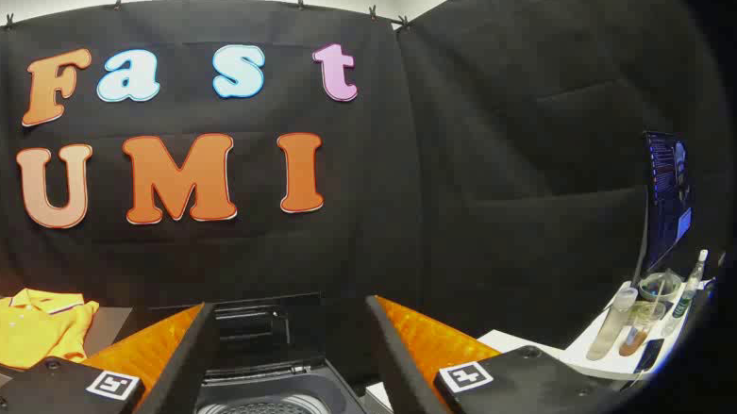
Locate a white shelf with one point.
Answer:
[605, 369]

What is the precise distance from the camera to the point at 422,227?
1.36m

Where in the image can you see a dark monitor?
(664, 197)

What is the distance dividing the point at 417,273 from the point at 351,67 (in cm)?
109.1

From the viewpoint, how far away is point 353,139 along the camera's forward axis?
118.3cm

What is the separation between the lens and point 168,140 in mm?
817

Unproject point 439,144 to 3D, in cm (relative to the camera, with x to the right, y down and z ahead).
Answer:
(31.0, -28.9, 124.7)

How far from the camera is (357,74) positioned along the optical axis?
3.930ft

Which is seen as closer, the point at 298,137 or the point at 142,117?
the point at 142,117

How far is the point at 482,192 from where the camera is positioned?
1125mm

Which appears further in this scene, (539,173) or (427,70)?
(427,70)

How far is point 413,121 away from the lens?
1346 mm

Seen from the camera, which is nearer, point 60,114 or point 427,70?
point 60,114

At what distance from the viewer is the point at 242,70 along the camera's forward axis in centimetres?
94.4

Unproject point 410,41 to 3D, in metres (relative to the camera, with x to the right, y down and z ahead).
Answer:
(0.266, -0.914, 1.287)

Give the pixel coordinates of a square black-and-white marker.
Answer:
[112, 385]

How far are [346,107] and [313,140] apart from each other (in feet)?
0.76

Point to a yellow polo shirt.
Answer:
[26,325]

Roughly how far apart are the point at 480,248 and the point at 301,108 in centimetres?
93.1

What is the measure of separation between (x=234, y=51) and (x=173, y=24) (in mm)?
305

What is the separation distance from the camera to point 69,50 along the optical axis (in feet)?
1.80
